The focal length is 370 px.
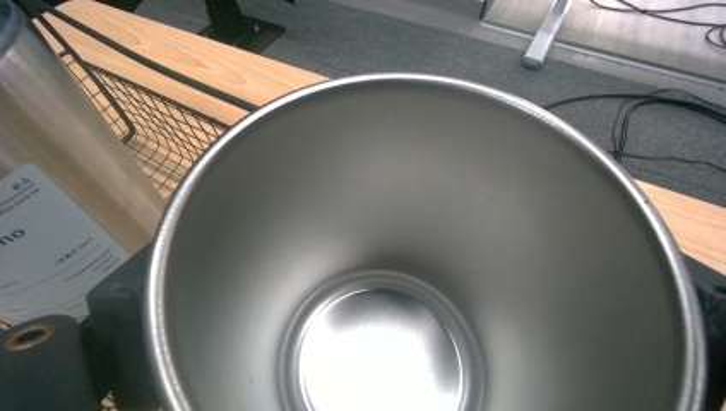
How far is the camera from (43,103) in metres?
0.119

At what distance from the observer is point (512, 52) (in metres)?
1.424

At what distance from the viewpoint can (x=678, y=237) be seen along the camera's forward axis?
251 mm

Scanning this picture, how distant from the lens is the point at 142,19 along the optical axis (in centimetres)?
42.0

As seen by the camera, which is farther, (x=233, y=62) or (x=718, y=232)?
(x=233, y=62)

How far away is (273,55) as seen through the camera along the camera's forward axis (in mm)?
1435

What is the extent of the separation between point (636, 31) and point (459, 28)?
0.707 meters

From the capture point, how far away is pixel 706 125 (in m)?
1.201

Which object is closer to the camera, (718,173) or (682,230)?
(682,230)

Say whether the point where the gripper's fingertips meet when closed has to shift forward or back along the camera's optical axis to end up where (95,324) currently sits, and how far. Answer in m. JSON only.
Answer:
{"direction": "back", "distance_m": 0.049}

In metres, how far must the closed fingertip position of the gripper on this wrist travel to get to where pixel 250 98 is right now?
0.272

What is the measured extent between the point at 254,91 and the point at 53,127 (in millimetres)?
236

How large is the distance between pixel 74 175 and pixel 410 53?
4.740 feet

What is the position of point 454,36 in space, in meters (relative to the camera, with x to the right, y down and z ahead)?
(0.369, -0.673, 1.484)

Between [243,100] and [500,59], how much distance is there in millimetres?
1332

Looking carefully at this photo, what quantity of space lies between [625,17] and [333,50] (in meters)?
1.230

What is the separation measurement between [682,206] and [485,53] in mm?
1319

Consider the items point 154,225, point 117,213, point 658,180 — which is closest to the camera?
point 117,213

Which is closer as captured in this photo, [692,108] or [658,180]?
[658,180]

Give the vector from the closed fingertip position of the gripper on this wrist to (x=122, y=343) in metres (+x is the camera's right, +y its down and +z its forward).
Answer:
(-0.050, 0.017, -0.050)

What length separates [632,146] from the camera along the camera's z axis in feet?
3.803

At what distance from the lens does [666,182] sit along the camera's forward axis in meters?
1.081

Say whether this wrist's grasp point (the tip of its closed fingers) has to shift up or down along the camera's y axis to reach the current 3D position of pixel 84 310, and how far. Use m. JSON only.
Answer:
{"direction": "down", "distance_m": 0.040}

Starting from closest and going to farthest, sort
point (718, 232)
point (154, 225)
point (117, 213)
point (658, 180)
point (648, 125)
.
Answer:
point (117, 213), point (154, 225), point (718, 232), point (658, 180), point (648, 125)

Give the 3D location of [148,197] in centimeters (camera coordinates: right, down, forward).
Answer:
(-10.1, -0.3, 17.5)

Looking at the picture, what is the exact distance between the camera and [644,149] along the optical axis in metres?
1.150

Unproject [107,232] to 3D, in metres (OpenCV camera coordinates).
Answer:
(-0.104, 0.011, 0.151)
